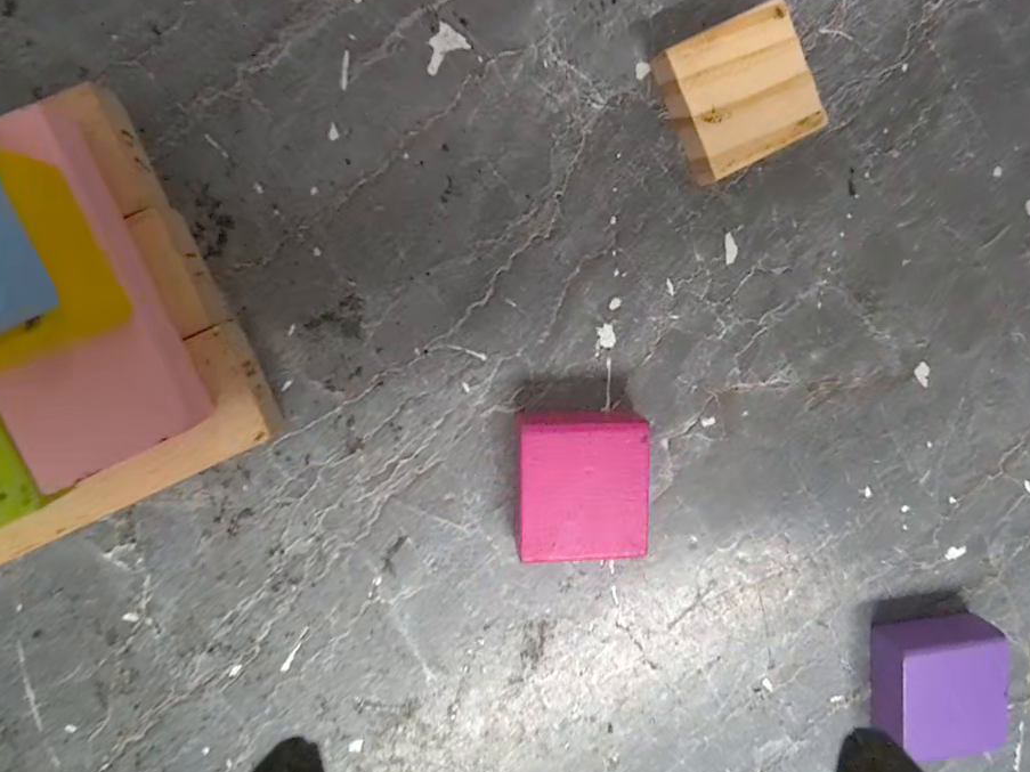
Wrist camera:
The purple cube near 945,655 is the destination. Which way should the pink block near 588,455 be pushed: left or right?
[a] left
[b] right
[b] right
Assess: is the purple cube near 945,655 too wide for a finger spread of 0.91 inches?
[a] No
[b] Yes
[b] Yes
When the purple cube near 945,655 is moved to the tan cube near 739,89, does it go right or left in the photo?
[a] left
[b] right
[a] left
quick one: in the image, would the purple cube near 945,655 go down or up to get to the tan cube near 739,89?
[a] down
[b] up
[b] up
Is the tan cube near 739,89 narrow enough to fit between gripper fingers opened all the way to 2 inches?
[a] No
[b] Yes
[b] Yes
